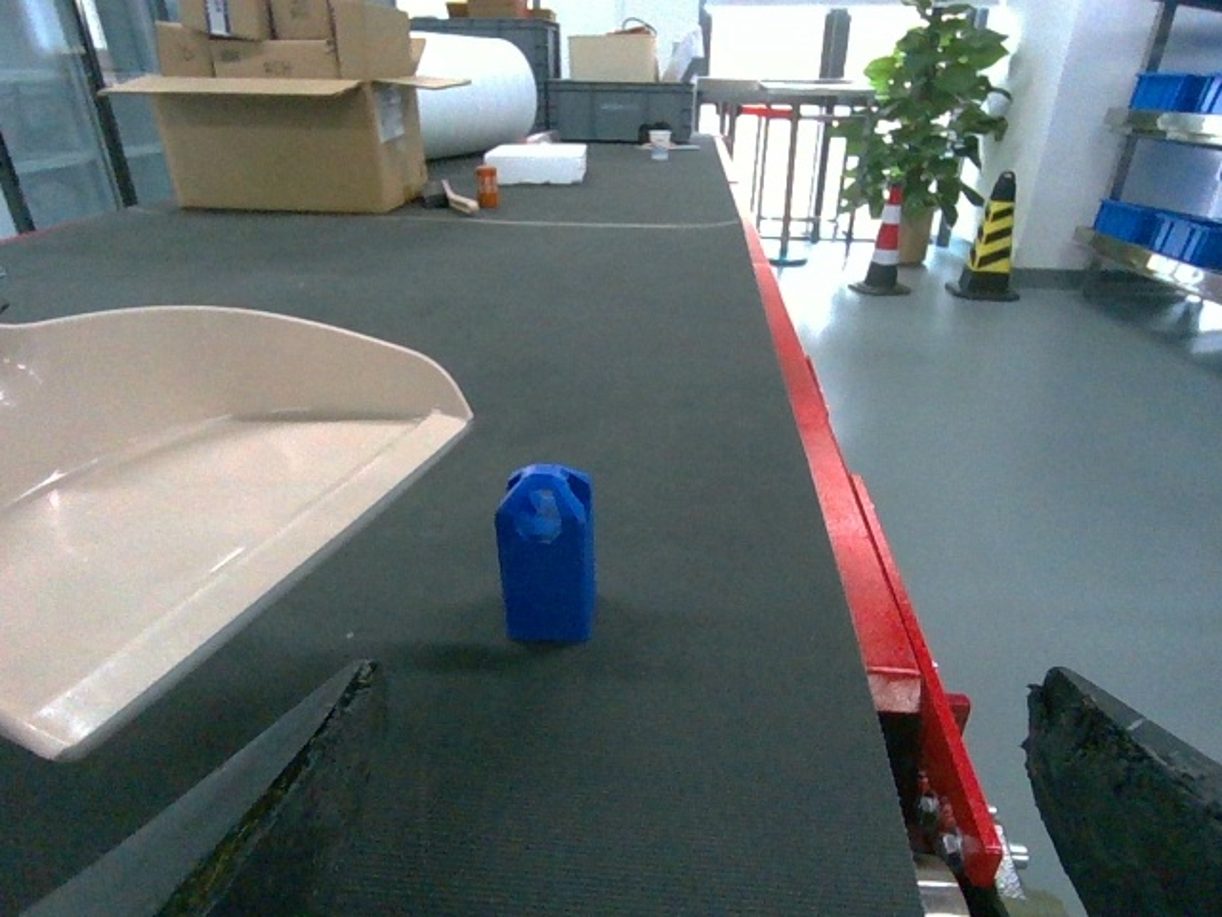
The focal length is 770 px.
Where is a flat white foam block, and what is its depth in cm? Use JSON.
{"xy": [537, 165], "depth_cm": 196.9}
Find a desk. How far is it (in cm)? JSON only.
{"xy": [632, 362], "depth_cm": 83.7}
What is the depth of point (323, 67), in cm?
146.8
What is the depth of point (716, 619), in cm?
44.5
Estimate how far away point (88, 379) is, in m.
0.359
